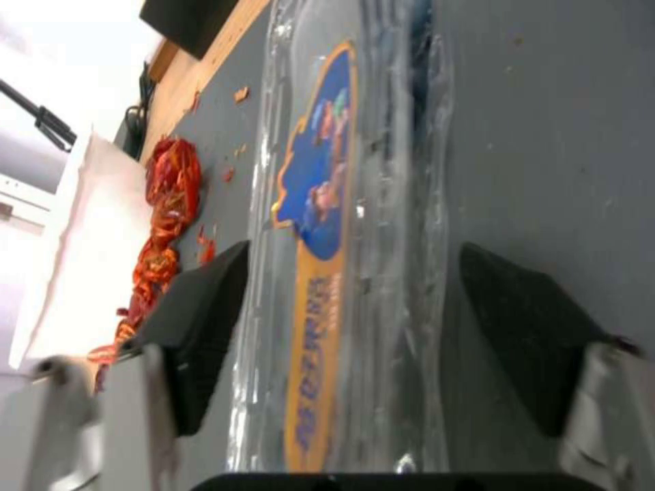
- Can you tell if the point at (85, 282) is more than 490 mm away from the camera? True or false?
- false
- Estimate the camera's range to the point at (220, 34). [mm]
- 410 mm
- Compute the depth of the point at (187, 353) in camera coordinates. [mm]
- 80 mm
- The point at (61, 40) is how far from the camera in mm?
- 617 mm
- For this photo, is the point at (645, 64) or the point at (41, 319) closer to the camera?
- the point at (645, 64)
